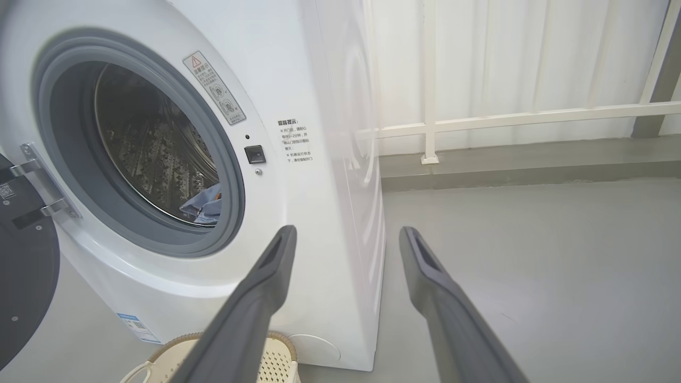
Hey, which is nearer the camera, the surface at <534, 121> or the surface at <279, 178>?
the surface at <279, 178>
Hey, which is nearer the camera, the surface at <78, 144> or the surface at <477, 186>?
the surface at <78, 144>
Hey, which is nearer the camera, the surface at <505, 165> or the surface at <389, 324>?
the surface at <389, 324>
Quick one: depth of the surface at <192, 102>?
0.286m
I want to know how far the surface at <534, 121> is from the surface at <505, 165>.
0.188m
How far does the surface at <389, 324> sit from the surface at <279, 178>?
0.444m
